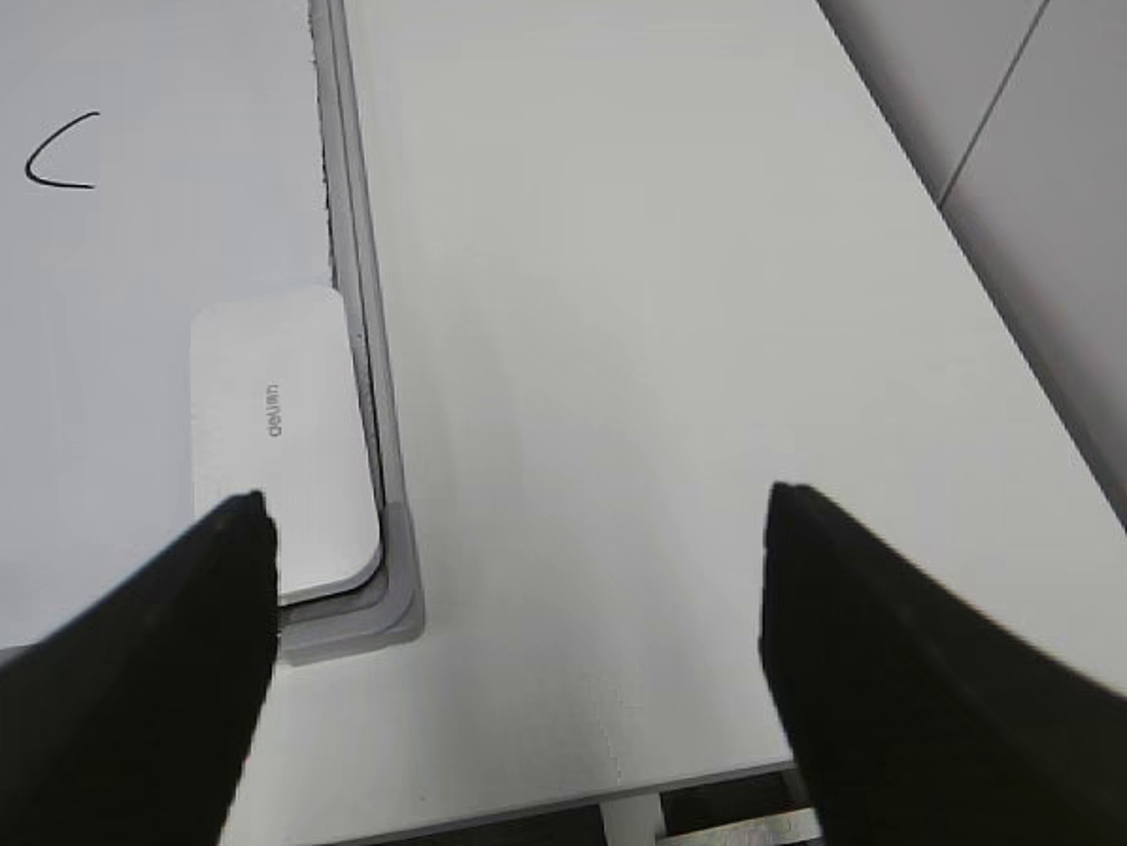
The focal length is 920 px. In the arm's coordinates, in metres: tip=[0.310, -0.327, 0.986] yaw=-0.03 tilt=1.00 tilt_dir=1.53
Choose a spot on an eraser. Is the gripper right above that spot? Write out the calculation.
Eraser: at (282, 440)
Going straight down, the gripper lands at: (495, 798)
Gap right in the image ≈ -0.083 m
Gap up in the image ≈ 0.126 m
Image right, in the arm's axes = (cos(yaw), sin(yaw)) = (cos(-0.03), sin(-0.03)) = (1.000, -0.030)
Image up, in the arm's axes = (-sin(yaw), cos(yaw)) = (0.030, 1.000)
Move = gap right × image right + gap up × image up = -0.083 × (1.000, -0.030) + 0.126 × (0.030, 1.000) = (-0.079, 0.128) m
Goal = tip + move = (0.310, -0.327) + (-0.079, 0.128) = (0.231, -0.199) m
Length of the move = √((-0.079)² + 0.128²) = 0.150 m
Lined up (within 0.02 m)? 0.150 ≥ 0.02, so no
